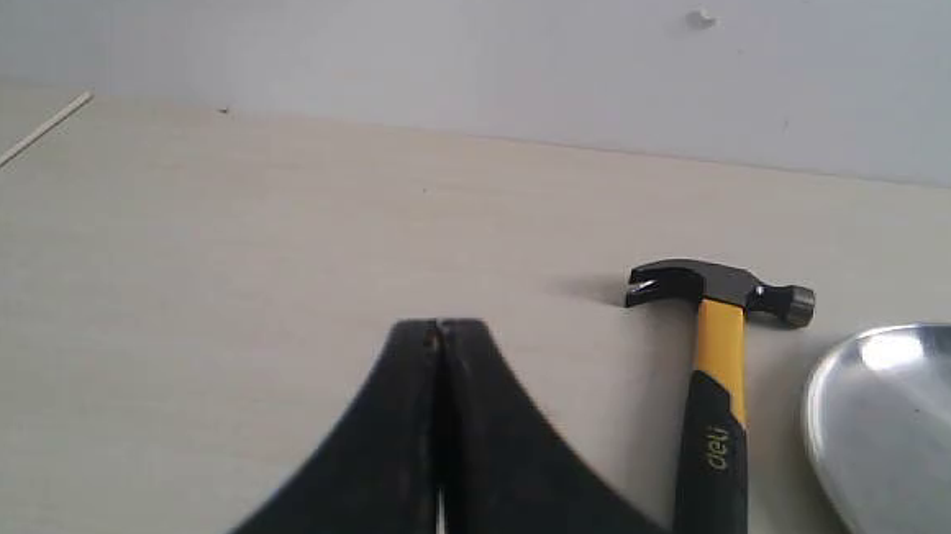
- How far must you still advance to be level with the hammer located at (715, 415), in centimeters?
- around 22.4 centimeters
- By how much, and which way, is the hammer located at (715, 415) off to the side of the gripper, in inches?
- right 5.3 inches
